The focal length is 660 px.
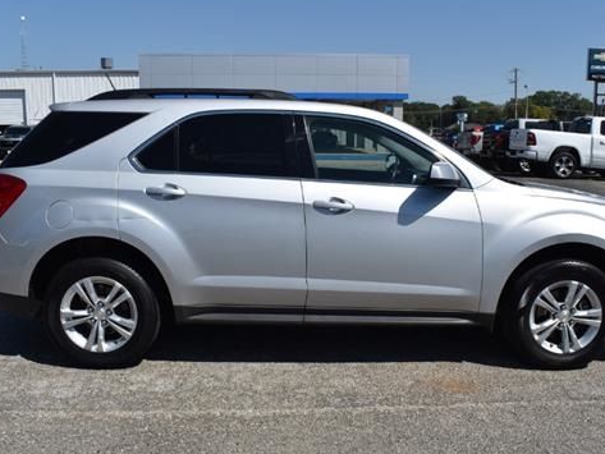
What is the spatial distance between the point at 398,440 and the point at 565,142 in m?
17.5

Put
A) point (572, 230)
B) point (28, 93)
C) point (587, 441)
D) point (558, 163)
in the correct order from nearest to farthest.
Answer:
point (587, 441) < point (572, 230) < point (558, 163) < point (28, 93)

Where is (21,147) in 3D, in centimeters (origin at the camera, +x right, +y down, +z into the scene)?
(-195, -55, 465)

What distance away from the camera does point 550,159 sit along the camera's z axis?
1919cm

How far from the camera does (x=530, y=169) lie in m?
21.2

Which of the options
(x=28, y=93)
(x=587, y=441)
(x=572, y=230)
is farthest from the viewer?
(x=28, y=93)

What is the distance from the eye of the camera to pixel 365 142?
4.53 m

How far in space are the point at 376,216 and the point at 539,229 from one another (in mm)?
1071

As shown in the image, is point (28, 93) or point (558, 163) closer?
point (558, 163)

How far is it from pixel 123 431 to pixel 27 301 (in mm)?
1418

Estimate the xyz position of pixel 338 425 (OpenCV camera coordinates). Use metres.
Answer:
(0.20, 1.08, 3.61)

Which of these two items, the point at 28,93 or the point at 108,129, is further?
the point at 28,93

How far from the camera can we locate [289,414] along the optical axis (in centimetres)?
375

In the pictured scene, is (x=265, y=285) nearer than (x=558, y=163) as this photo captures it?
Yes

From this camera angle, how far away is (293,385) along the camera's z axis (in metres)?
4.17

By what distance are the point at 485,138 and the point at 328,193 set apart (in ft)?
65.1

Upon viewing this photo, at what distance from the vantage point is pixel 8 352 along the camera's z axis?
4787 millimetres

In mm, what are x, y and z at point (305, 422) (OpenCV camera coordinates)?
(15, 1079, 3656)

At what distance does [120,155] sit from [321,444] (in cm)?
230

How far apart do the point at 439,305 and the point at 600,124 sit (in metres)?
17.3

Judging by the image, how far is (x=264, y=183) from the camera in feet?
14.2

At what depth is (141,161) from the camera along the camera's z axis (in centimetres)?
443

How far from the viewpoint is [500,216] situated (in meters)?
4.31
